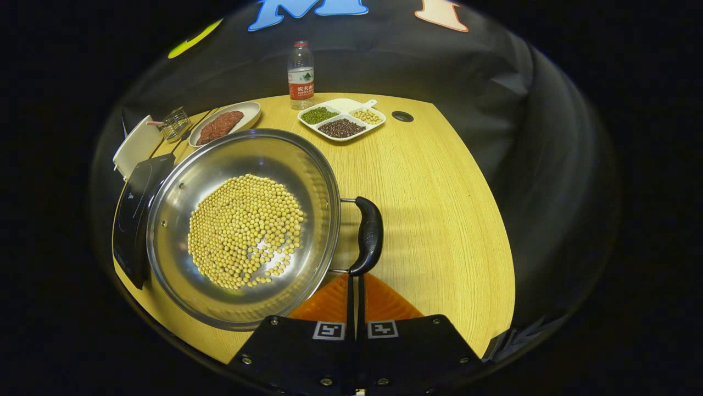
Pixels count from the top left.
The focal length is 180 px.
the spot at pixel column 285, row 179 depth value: 220 mm
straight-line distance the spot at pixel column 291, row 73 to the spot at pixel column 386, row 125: 260 mm
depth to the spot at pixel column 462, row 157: 301 mm
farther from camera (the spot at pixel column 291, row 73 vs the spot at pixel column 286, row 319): the spot at pixel column 291, row 73
